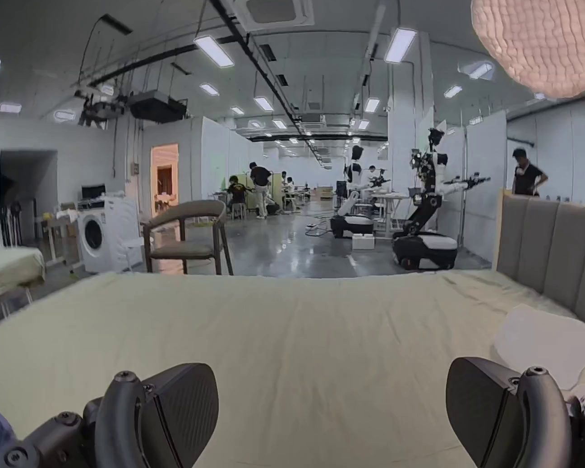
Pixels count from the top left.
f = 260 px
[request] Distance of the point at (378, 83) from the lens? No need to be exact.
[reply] 6.4 m
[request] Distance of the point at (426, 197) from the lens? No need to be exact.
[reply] 2.4 m
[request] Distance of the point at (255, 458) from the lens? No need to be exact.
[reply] 0.3 m
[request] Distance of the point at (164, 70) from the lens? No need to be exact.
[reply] 6.6 m
